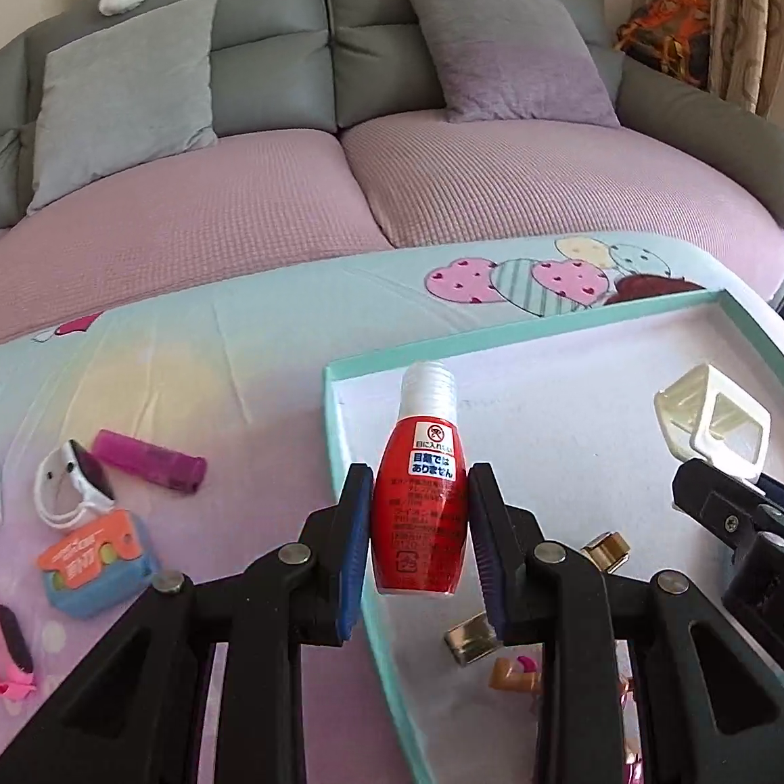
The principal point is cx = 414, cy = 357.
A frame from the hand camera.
1. Locate the red bottle in 3D relative to the camera. Output x, y, z in cm, where the axes are x right, y down, z forward.
[0.1, 3.4, 10.7]
